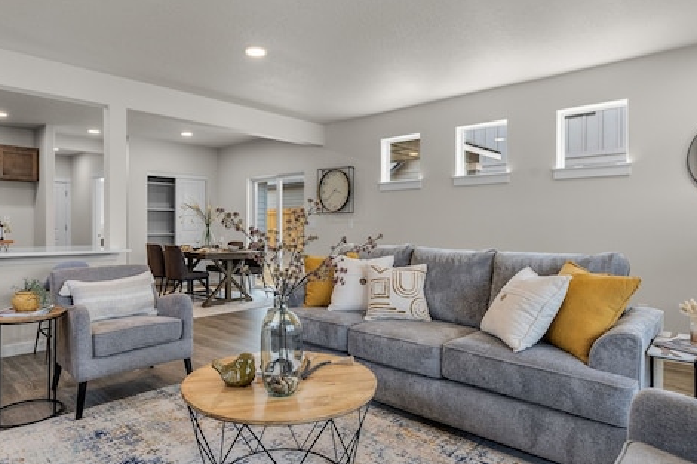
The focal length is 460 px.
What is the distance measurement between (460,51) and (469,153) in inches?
66.1

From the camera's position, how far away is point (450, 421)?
98.4 inches

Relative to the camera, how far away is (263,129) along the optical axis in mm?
5847

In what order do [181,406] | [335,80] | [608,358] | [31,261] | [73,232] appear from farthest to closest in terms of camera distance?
[73,232] → [335,80] → [31,261] → [181,406] → [608,358]

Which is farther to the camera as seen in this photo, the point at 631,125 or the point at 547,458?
the point at 631,125

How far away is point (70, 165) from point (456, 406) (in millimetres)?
8203

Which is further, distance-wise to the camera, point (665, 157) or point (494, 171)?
point (494, 171)

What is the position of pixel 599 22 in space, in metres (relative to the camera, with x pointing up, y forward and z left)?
(1.49, 3.45, -1.78)

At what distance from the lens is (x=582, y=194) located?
4531 millimetres

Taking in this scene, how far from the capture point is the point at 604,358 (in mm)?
2135

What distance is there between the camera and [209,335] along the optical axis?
4.49 meters

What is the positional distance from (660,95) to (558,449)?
3352mm

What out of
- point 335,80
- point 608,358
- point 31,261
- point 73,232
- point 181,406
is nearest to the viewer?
point 608,358

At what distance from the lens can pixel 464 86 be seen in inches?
195

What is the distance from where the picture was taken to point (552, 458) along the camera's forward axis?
2.19 metres

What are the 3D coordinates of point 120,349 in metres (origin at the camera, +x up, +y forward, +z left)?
(-0.72, 2.70, 1.40)

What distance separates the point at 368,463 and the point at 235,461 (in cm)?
62

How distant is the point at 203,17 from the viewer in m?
3.18

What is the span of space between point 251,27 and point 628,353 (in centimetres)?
309

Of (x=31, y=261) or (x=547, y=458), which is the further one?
(x=31, y=261)

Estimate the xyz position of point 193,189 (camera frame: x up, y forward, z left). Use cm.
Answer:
(80, 834, 291)

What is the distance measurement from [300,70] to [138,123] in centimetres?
309

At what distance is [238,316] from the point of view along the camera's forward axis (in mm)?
5462
